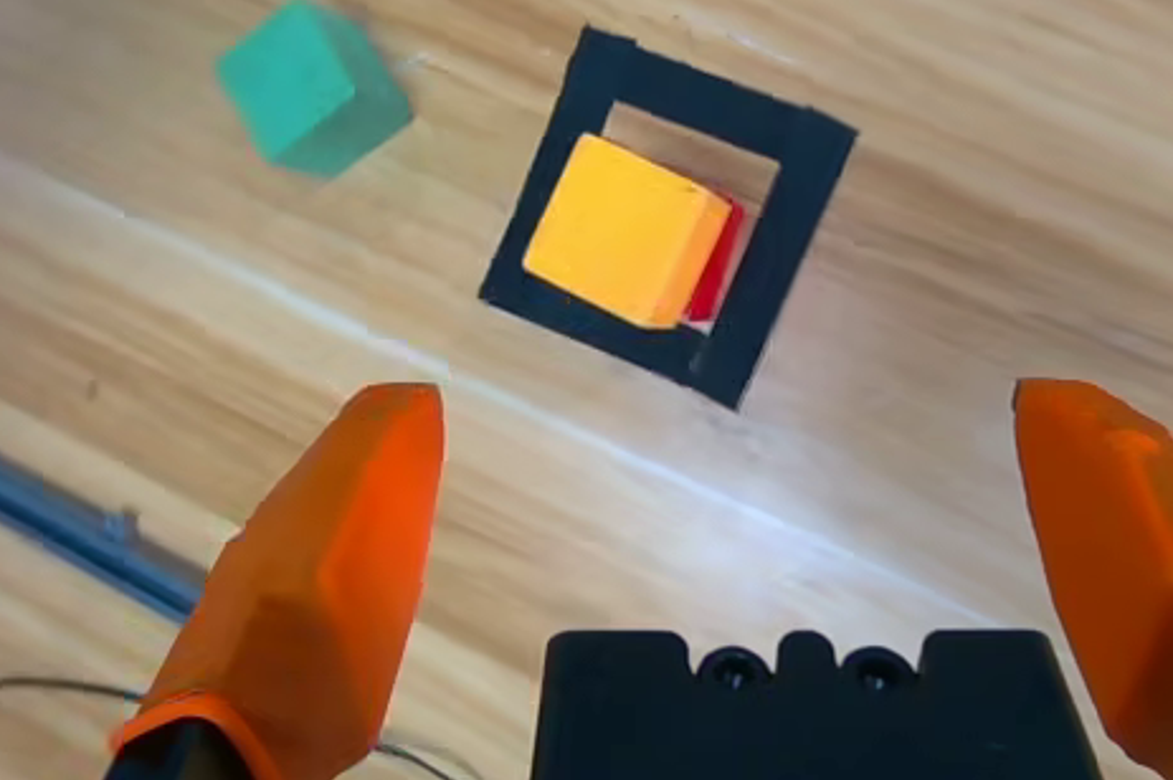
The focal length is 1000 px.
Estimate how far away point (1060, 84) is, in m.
0.32
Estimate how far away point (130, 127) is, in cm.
38.4
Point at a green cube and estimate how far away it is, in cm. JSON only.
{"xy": [302, 84], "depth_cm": 32.4}
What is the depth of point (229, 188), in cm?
37.6
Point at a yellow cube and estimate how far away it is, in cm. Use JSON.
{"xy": [624, 231], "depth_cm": 26.3}
